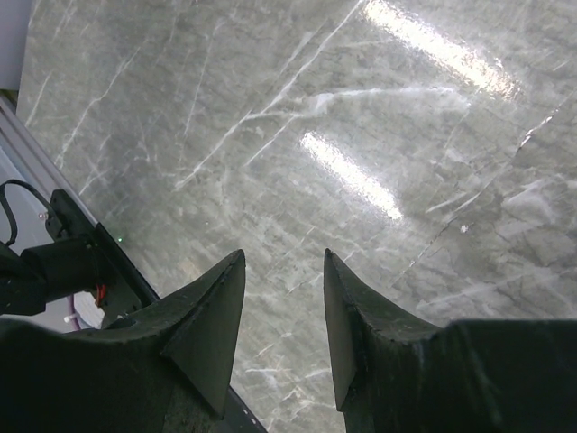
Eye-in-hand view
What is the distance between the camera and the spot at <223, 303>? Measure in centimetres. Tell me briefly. The spot at <223, 303> sits 10.8 cm from the camera.
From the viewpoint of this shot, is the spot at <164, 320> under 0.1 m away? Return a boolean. True
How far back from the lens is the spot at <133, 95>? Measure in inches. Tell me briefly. In camera coordinates, the spot at <133, 95> has a depth of 13.5 in.
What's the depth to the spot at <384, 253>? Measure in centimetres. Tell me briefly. From the viewpoint of this photo, the spot at <384, 253> is 23.4 cm away.
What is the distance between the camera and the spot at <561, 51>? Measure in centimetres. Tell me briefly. The camera sees the spot at <561, 51> at a depth of 16.9 cm.
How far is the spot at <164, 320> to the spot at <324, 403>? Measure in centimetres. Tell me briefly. The distance separating the spot at <164, 320> and the spot at <324, 403> is roughly 24.7 cm.
